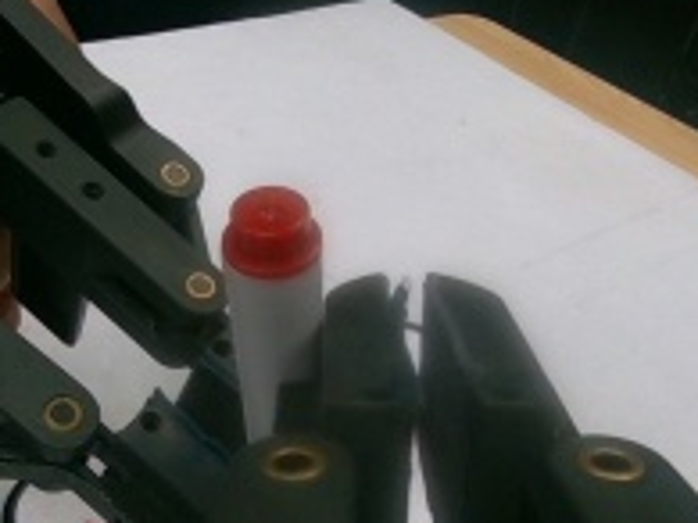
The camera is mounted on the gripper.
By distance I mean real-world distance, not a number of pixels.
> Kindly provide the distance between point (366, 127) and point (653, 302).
17.2 centimeters
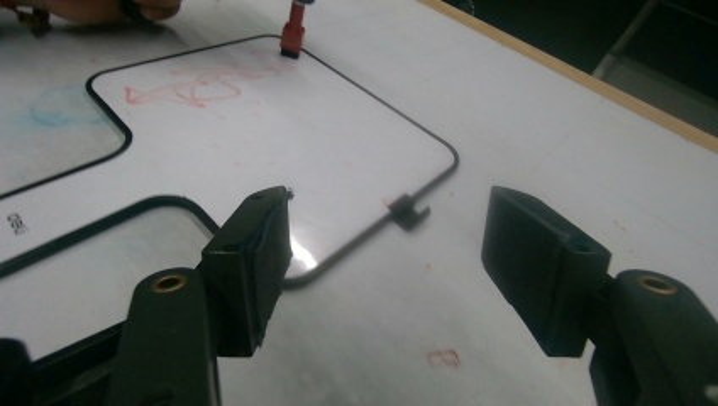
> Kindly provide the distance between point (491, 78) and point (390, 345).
28.6 centimeters
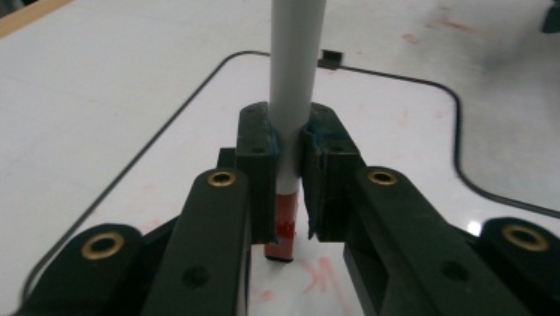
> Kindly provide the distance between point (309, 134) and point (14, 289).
14.0 centimeters
